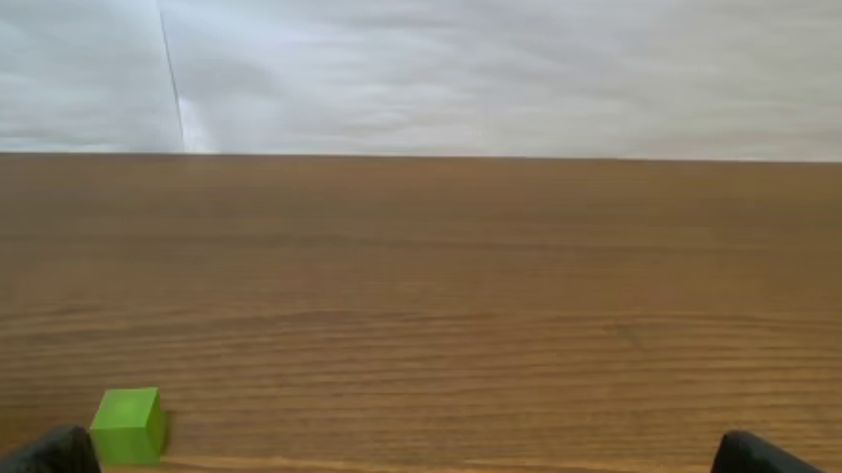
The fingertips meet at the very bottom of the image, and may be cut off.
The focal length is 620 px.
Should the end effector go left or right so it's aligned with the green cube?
left
